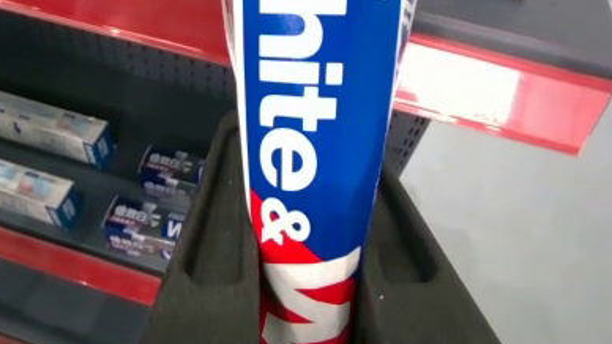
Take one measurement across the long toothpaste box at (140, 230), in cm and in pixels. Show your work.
Physical size ≈ 7.3 cm
Opposite edges: (133, 254), (149, 202)
Apparent size = √((149 - 133)² + (254 - 202)²) = 54 px
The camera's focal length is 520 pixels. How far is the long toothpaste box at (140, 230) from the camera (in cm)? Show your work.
Depth = focal length × physical size / apparent size = 520 × 7.3 / 54 = 70.3 cm
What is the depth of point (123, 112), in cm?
82.7
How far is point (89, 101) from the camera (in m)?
0.83
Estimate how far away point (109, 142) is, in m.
0.78
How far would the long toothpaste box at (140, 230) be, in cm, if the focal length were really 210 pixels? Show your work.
Depth = focal length × physical size / apparent size = 210 × 7.3 / 54 = 28.4 cm
